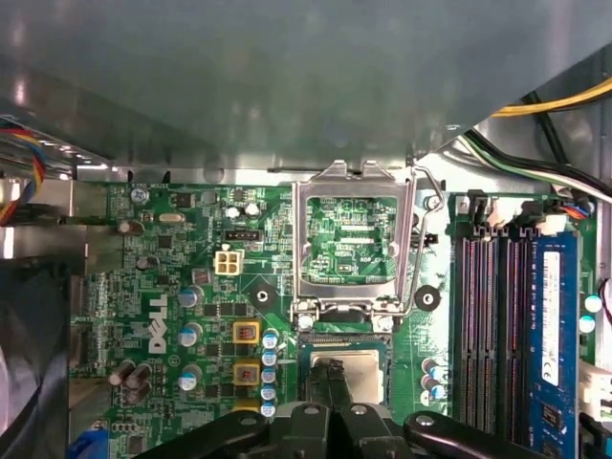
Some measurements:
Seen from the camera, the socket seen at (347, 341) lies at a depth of 17.0 cm.
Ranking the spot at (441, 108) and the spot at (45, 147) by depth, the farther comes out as the spot at (45, 147).
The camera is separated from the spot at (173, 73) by 7.5 cm.
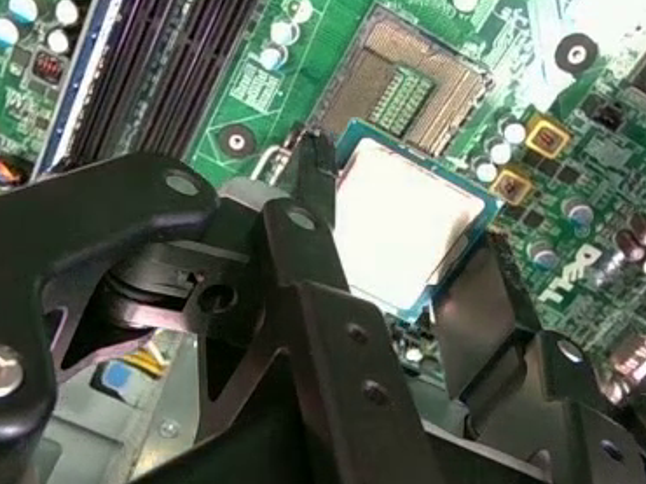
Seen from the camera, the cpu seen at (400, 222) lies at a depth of 15.1 cm.
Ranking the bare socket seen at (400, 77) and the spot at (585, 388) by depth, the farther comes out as the bare socket seen at (400, 77).
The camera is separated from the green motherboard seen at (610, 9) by 19.6 cm.
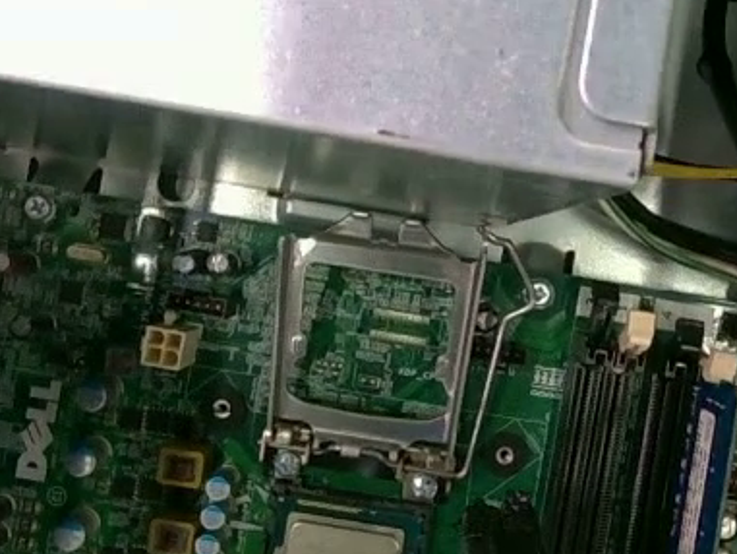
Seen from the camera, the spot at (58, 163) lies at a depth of 21.8 cm.
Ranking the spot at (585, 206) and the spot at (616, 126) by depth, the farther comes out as the spot at (585, 206).
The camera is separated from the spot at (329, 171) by 10.5 cm.
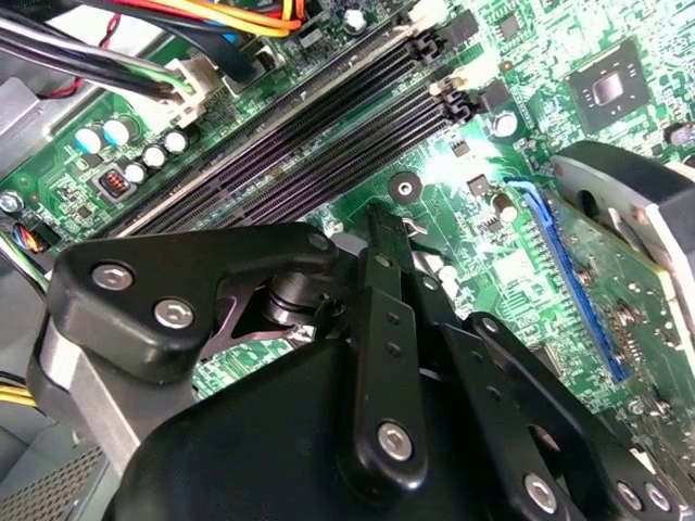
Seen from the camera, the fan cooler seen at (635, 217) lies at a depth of 9.4 cm.
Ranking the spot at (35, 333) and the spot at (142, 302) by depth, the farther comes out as the spot at (35, 333).
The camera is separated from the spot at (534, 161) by 14.9 cm.
